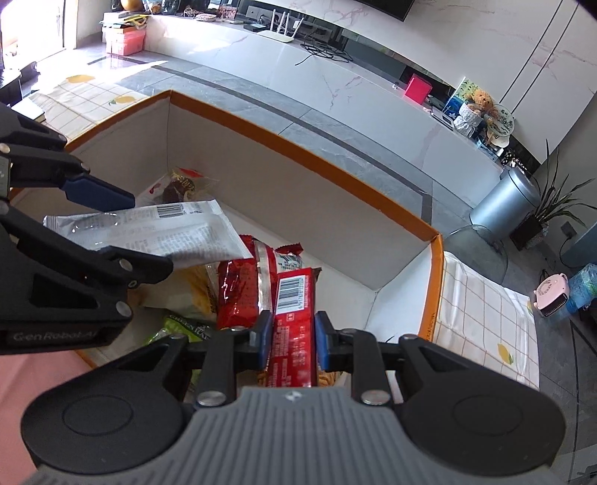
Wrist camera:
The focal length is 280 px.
Depth reading at the point at x=387, y=150, in meters? Round it.
Approximately 1.4 metres
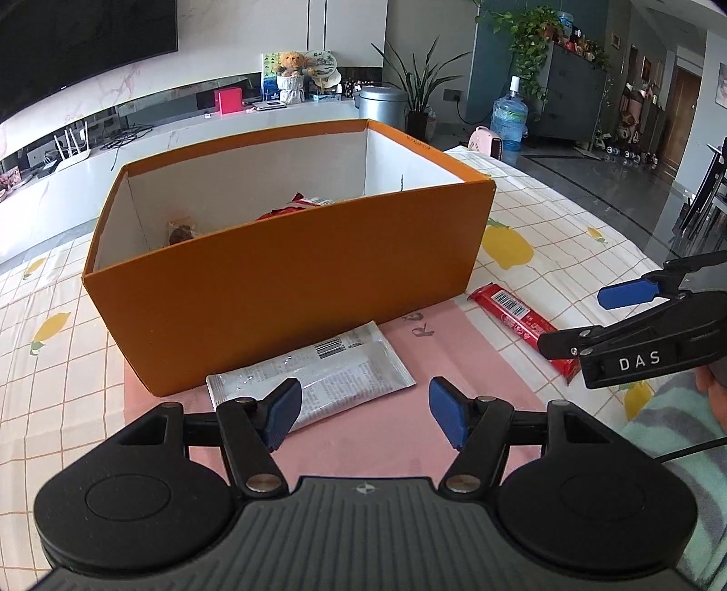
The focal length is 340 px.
Depth reading at the point at x=251, y=111, in meters? Round it.
Approximately 1.3 metres
